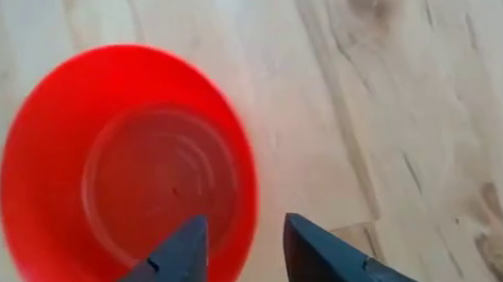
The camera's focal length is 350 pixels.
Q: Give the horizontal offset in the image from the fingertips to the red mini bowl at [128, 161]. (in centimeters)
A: left: 5.7
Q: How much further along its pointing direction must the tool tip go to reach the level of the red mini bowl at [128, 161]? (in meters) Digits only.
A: 0.081
